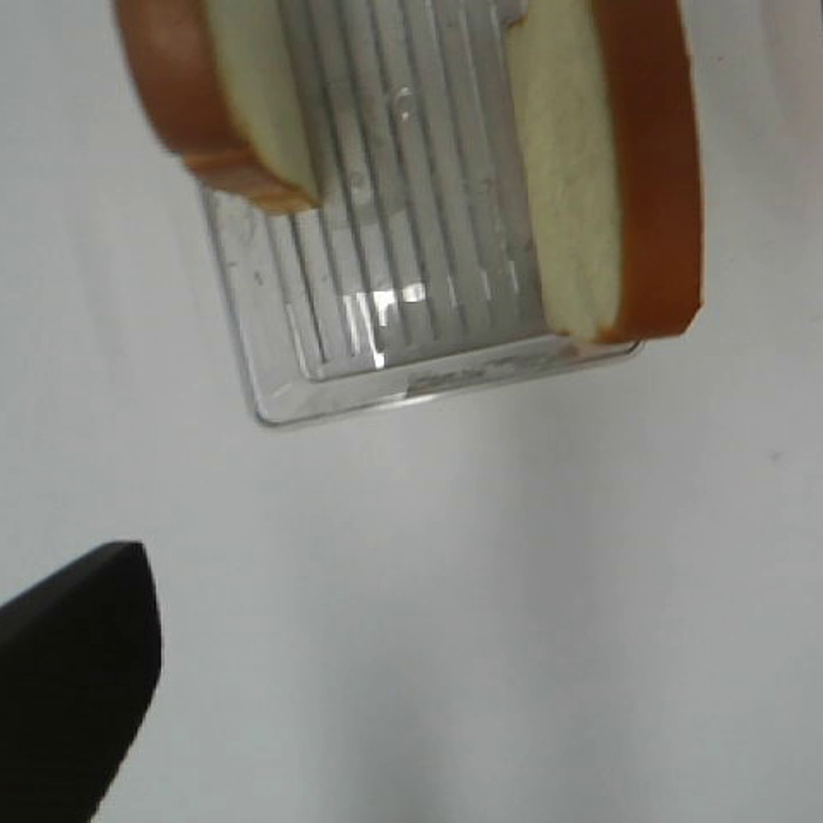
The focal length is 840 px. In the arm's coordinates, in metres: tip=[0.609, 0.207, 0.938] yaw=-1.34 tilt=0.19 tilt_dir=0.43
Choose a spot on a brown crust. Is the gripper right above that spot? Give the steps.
Brown crust: pixel (167, 35)
Where the gripper would land: (507, 358)
Error right in the image ~ -0.076 m
Error up in the image ~ 0.091 m
Image right, in the arm's axes = (cos(yaw), sin(yaw)) = (cos(-1.34), sin(-1.34)) = (0.229, -0.973)
Image up, in the arm's axes = (-sin(yaw), cos(yaw)) = (0.973, 0.229)
Move = error right * image right + error up * image up = -0.076 * (0.229, -0.973) + 0.091 * (0.973, 0.229) = (0.071, 0.095) m
Goal = tip + move = (0.609, 0.207) + (0.071, 0.095) = (0.680, 0.302) m
Length of the move = sqrt(0.071**2 + 0.095**2) = 0.119 m
Lined up (within 0.02 m)? 0.119 >= 0.02, so no
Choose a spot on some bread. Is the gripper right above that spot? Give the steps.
Bread: pixel (210, 60)
Where the gripper would land: (507, 358)
Error right in the image ~ -0.069 m
Error up in the image ~ 0.087 m
Image right, in the arm's axes = (cos(yaw), sin(yaw)) = (cos(-1.34), sin(-1.34)) = (0.229, -0.973)
Image up, in the arm's axes = (-sin(yaw), cos(yaw)) = (0.973, 0.229)
Move = error right * image right + error up * image up = -0.069 * (0.229, -0.973) + 0.087 * (0.973, 0.229) = (0.069, 0.087) m
Goal = tip + move = (0.609, 0.207) + (0.069, 0.087) = (0.678, 0.294) m
Length of the move = sqrt(0.069**2 + 0.087**2) = 0.111 m
Lined up (within 0.02 m)? 0.111 >= 0.02, so no
